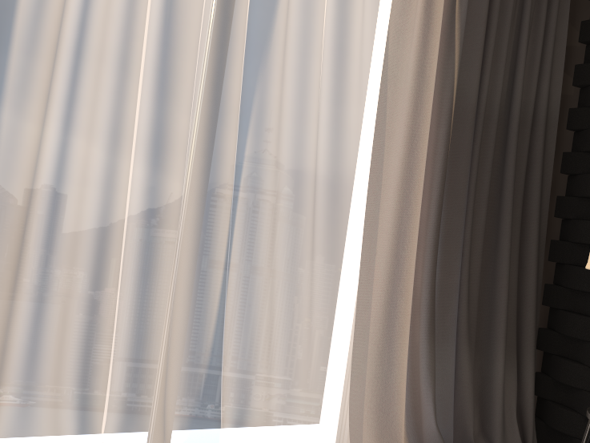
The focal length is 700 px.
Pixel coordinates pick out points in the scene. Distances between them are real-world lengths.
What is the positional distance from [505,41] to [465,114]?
412 millimetres

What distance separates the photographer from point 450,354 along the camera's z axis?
2.89 meters

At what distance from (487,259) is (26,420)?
193 centimetres

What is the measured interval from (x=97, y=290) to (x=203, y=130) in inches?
25.5

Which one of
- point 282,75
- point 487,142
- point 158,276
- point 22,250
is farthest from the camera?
point 487,142

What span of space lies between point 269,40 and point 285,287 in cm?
91

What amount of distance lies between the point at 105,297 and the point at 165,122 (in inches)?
23.4

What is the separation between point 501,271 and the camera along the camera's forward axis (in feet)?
9.77

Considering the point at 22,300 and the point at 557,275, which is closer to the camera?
the point at 22,300

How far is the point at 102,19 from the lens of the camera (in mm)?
2207

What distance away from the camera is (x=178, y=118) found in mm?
2324

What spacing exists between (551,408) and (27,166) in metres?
2.29

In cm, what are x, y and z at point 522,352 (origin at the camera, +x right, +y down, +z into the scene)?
(100, 58, 308)

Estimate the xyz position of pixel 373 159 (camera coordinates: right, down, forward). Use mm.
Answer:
(311, -244, 2765)

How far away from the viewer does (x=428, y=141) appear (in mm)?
2901

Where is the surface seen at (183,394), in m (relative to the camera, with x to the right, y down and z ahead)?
(-0.39, 0.61, 2.51)

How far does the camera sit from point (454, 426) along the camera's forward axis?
2951 mm

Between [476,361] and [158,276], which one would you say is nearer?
[158,276]

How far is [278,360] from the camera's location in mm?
2674

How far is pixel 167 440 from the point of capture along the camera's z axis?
251cm

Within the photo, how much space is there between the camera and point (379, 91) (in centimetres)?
275

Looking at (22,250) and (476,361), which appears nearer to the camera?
(22,250)

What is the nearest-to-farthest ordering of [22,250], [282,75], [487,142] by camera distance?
1. [22,250]
2. [282,75]
3. [487,142]
